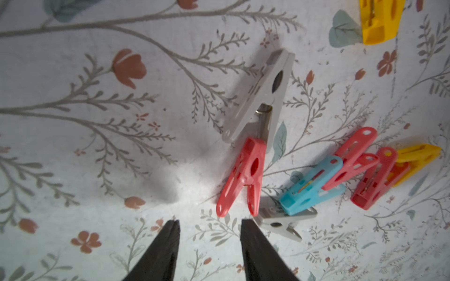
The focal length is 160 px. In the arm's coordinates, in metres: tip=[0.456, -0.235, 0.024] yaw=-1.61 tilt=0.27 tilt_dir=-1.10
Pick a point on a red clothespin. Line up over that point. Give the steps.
Red clothespin: pixel (243, 180)
Going straight down, the gripper lands at: (206, 200)
Error right in the image ≈ 0.021 m
Error up in the image ≈ 0.024 m
Image right, in the arm's axes = (cos(yaw), sin(yaw)) = (cos(-1.61), sin(-1.61)) = (-0.039, -0.999)
Image up, in the arm's axes = (-sin(yaw), cos(yaw)) = (0.999, -0.039)
Move = error right × image right + error up × image up = 0.021 × (-0.039, -0.999) + 0.024 × (0.999, -0.039) = (0.023, -0.022) m
Target = tip + move = (0.456, -0.235) + (0.023, -0.022) = (0.479, -0.257) m
Distance to move = √(0.023² + (-0.022)²) = 0.032 m
Lined up to begin with (within 0.02 m)? 0.032 ≥ 0.02, so no
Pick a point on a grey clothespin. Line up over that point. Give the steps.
Grey clothespin: pixel (260, 97)
Going straight down, the gripper lands at: (206, 200)
Error right in the image ≈ 0.026 m
Error up in the image ≈ 0.071 m
Image right, in the arm's axes = (cos(yaw), sin(yaw)) = (cos(-1.61), sin(-1.61)) = (-0.039, -0.999)
Image up, in the arm's axes = (-sin(yaw), cos(yaw)) = (0.999, -0.039)
Move = error right × image right + error up × image up = 0.026 × (-0.039, -0.999) + 0.071 × (0.999, -0.039) = (0.070, -0.029) m
Target = tip + move = (0.456, -0.235) + (0.070, -0.029) = (0.526, -0.264) m
Distance to move = √(0.070² + (-0.029)²) = 0.076 m
Lined up to begin with (within 0.02 m)? 0.076 ≥ 0.02, so no
